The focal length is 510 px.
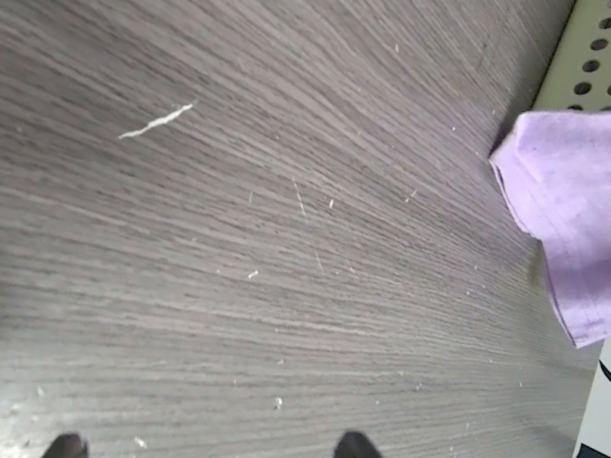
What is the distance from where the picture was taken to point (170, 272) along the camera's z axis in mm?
138

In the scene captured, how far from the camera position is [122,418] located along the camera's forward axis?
5.39 inches

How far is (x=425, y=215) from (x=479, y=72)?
7.3 cm

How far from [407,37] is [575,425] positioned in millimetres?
571

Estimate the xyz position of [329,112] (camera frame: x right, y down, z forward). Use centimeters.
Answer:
(0.7, -3.8, 17.9)

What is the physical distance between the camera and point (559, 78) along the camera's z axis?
328 millimetres

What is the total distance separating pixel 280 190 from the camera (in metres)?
0.167

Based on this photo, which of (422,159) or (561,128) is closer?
(422,159)

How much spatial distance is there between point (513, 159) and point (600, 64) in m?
0.074

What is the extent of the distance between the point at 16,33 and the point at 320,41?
100 millimetres

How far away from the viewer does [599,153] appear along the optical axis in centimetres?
28.9

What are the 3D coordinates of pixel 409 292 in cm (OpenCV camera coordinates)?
(4.6, 2.7, 25.8)

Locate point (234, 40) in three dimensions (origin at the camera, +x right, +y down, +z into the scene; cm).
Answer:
(-2.0, -5.0, 13.7)

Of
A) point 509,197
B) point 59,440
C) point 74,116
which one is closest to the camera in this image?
point 59,440

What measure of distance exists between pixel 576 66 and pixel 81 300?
0.313m

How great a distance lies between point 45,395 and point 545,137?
0.886 ft

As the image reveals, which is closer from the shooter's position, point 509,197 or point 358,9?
point 358,9

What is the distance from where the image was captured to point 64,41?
99 millimetres

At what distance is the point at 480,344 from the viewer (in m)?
0.353

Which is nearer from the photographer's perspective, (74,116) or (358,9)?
(74,116)

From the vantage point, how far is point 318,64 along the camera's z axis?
0.169m

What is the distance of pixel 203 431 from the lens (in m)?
0.165

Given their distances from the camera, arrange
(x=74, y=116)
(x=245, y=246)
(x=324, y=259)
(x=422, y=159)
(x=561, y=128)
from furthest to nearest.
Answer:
1. (x=561, y=128)
2. (x=422, y=159)
3. (x=324, y=259)
4. (x=245, y=246)
5. (x=74, y=116)
